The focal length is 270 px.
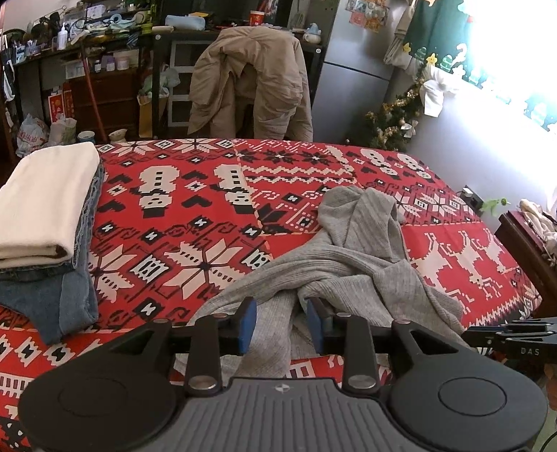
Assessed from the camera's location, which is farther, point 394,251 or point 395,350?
point 394,251

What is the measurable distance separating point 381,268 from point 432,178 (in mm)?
471

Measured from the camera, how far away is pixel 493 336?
8.01 inches

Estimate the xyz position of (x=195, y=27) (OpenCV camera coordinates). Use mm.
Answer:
(-433, -1037, 1080)

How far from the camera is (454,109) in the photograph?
1098 millimetres

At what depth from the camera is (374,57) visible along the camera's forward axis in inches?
52.75

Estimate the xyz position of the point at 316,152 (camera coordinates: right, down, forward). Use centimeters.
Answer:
(8.3, -16.3, 58.2)

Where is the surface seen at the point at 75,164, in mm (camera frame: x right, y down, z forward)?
(-269, -86, 278)

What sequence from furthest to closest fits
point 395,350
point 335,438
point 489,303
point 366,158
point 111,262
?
1. point 366,158
2. point 489,303
3. point 111,262
4. point 395,350
5. point 335,438

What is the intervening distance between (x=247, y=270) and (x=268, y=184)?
0.622 feet

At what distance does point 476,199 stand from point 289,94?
3.178 feet

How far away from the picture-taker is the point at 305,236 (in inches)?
14.30

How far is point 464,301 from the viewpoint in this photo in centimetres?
31.6

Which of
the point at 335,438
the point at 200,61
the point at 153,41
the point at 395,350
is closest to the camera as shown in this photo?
the point at 335,438

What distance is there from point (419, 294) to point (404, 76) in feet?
5.218

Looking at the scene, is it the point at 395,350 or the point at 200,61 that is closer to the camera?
the point at 395,350

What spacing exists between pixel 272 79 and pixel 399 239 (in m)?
0.845

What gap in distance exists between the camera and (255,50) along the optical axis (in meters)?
0.887

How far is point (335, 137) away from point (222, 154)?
1.354 m

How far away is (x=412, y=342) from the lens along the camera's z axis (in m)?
0.074

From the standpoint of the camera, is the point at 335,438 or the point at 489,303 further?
the point at 489,303

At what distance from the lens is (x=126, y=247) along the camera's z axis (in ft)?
0.941

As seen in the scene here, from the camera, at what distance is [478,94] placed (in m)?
0.930
